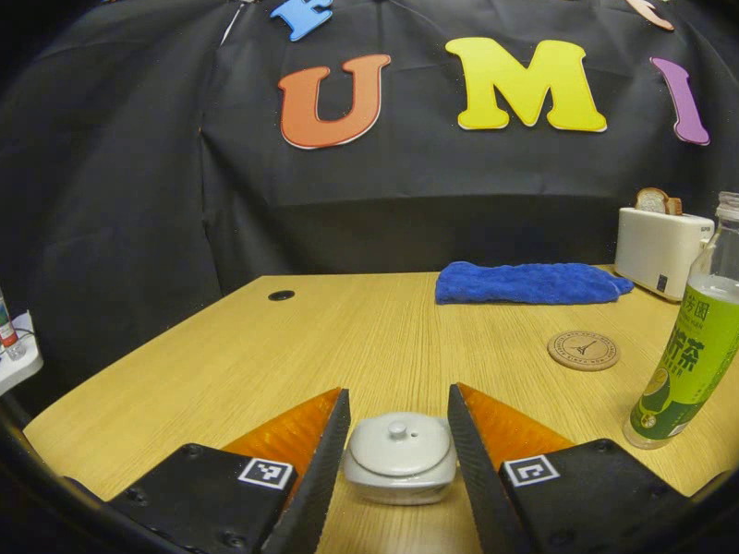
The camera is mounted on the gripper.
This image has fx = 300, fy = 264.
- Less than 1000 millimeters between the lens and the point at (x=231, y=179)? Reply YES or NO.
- YES
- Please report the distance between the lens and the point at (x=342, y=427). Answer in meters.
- About 0.124 meters.
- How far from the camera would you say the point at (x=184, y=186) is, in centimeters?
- The camera is 68.3 centimeters from the point at (x=184, y=186).
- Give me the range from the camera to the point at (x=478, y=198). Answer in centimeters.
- Looks like 54.8 centimeters.
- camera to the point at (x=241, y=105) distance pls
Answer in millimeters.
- Estimated at 647 millimeters.
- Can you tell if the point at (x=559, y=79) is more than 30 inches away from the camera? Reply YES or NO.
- NO
